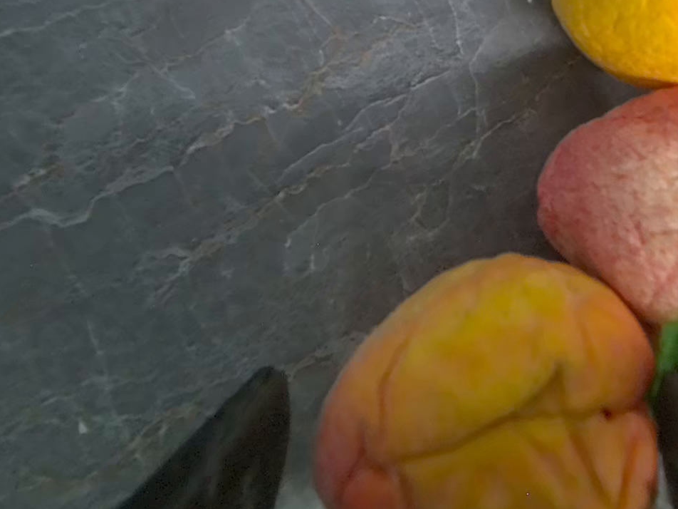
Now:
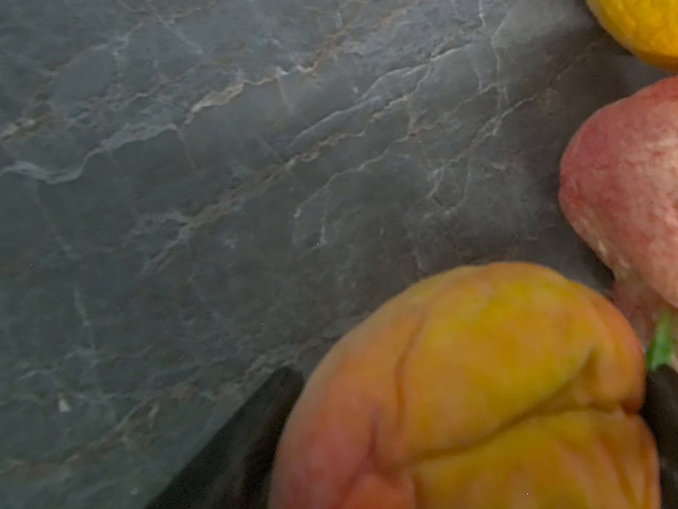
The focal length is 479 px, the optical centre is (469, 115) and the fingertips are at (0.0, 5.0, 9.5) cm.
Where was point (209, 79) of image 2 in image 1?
[201, 122]
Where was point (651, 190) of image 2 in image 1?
[615, 212]
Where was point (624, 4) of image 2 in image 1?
[590, 31]
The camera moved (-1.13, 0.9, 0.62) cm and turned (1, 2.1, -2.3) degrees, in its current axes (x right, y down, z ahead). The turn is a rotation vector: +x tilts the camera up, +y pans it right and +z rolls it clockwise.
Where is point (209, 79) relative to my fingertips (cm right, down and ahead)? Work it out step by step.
Same point in image 1: (201, 122)
Lens distortion: small
With the camera's turn undone = (201, 122) rotated by (-1, -2.1, 2.3) degrees = (177, 119)
Disparity in y = 119 - 79 = 40 px
Pixels from centre = 119 - 115 = 4 px
Depth = (focal length * move down - pixels from centre * move ahead) / disparity = (479 * 0.9 - 4 * 0.62) / 40 = (431.1 - 2.48) / 40 = 428.62 / 40 = 10.7 cm
Right of the camera = (x - centre x) * depth / focal length = (209 - 469) * 10.7 / 479 = -5.8 cm
Down from the camera = (y - centre y) * depth / focal length = (79 - 115) * 10.7 / 479 = -0.8 cm
Offset = (right, down, depth) - fingertips = (-5.8, -0.8, 10.7) - (0.0, 5.0, 9.5) = (-5.8, -5.8, 1.2) cm
Would closing now pinch that exact spot? no
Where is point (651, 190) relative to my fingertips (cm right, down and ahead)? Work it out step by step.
Same point in image 1: (615, 212)
Lens distortion: small
With the camera's turn undone = (615, 212) rotated by (-1, -2.1, 2.3) degrees = (592, 225)
Disparity in x = 592 - 651 = -59 px
Pixels from centre = 592 - 469 = 123 px
Depth = (focal length * move right - pixels from centre * move ahead) / disparity = (479 * (-1.13) - 123 * 0.62) / (-59) = (-541.27 - 76.26) / (-59) = -617.53 / (-59) = 10.5 cm
Right of the camera = (x - centre x) * depth / focal length = (651 - 469) * 10.5 / 479 = 4.0 cm
Down from the camera = (y - centre y) * depth / focal length = (190 - 115) * 10.5 / 479 = 1.6 cm
Offset = (right, down, depth) - fingertips = (4.0, 1.6, 10.5) - (0.0, 5.0, 9.5) = (4.0, -3.4, 1.0) cm
Would closing now pinch that exact spot? no
